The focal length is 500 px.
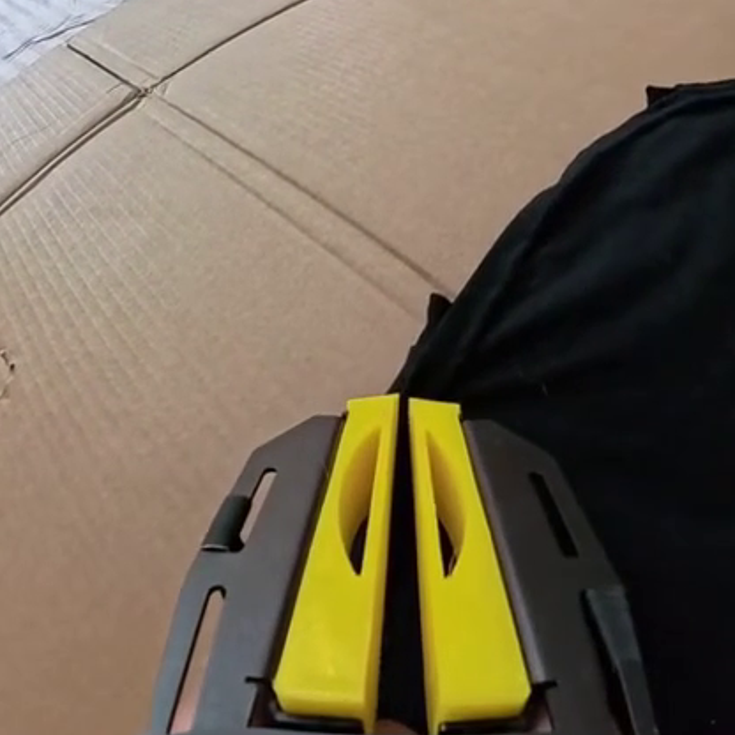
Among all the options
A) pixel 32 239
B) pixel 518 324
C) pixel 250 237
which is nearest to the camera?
pixel 518 324

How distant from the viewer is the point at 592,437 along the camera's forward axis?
22.8cm

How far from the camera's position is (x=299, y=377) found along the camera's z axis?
283mm

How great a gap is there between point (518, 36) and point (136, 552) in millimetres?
535

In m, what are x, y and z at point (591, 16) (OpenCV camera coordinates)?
(0.235, -0.381, 0.429)

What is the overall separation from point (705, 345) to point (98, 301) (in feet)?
1.31

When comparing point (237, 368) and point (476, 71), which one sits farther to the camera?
point (476, 71)

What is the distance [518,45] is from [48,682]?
2.036 ft

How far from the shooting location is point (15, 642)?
0.765ft

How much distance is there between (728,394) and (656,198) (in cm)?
14.1

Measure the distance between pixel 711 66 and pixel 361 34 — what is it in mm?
356

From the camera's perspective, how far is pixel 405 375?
259mm

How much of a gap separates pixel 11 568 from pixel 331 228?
30.7cm

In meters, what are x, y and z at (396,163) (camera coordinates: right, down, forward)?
(0.021, -0.149, 0.349)

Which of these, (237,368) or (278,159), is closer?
(237,368)

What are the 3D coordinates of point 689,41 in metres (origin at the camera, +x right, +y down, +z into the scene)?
(0.337, -0.354, 0.399)

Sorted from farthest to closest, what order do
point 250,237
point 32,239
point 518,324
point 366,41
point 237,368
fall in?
point 366,41
point 32,239
point 250,237
point 237,368
point 518,324

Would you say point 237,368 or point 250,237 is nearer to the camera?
point 237,368

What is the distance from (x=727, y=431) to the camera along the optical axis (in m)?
0.22

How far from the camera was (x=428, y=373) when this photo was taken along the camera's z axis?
25.2 centimetres

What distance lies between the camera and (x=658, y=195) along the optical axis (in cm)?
29.0

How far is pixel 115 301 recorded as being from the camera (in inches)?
13.04

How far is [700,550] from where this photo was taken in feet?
0.65
